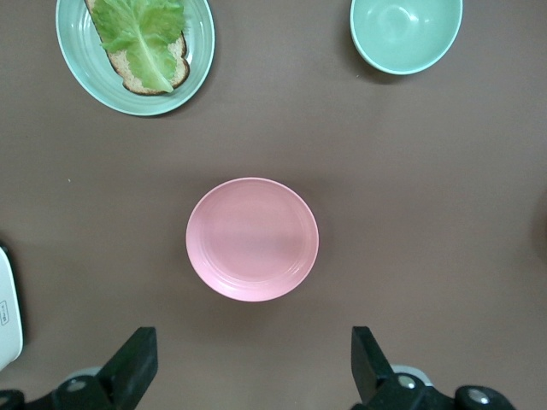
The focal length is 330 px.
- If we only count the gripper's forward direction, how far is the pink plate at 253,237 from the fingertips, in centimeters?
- 36 cm.
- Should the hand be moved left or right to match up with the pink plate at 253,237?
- Left.
